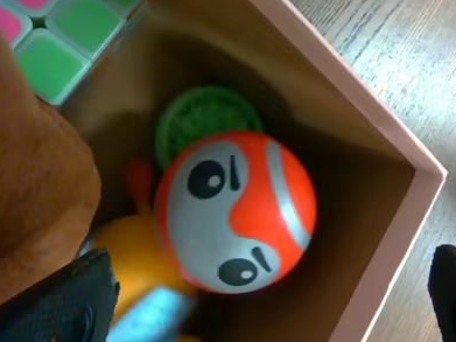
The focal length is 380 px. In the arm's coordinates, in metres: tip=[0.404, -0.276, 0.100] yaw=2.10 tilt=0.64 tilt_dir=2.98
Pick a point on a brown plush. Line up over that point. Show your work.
Brown plush: at (1, 176)
Spot straight below the gripper: (228, 235)
Offset right in the image ≈ -0.063 m
Offset up in the image ≈ 0.022 m
Image right, in the arm's axes = (cos(yaw), sin(yaw)) = (cos(2.10), sin(2.10)) = (-0.505, 0.863)
Image up, in the arm's axes = (-sin(yaw), cos(yaw)) = (-0.863, -0.505)
Move = offset right × image right + offset up × image up = -0.063 × (-0.505, 0.863) + 0.022 × (-0.863, -0.505) = (0.013, -0.065) m
Target = tip + move = (0.404, -0.276) + (0.013, -0.065) = (0.417, -0.341) m
Distance to move = √(0.013² + (-0.065)²) = 0.066 m
Lined up before moving (within 0.02 m)? 0.066 ≥ 0.02, so no
